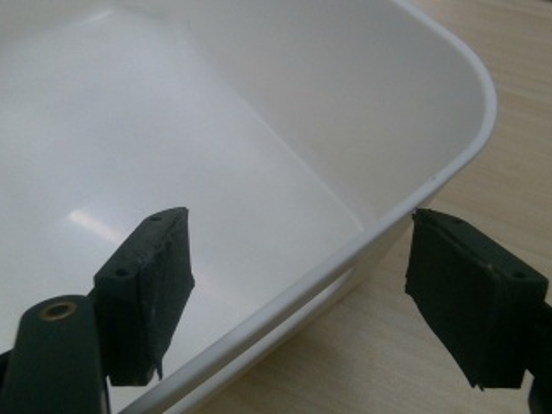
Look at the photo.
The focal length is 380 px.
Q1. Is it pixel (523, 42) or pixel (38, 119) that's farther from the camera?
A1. pixel (523, 42)

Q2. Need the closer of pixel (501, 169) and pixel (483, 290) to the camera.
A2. pixel (483, 290)

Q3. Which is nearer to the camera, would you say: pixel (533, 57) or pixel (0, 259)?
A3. pixel (0, 259)

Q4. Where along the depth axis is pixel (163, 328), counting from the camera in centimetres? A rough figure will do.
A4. 8

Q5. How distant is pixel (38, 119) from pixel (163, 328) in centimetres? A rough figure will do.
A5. 20

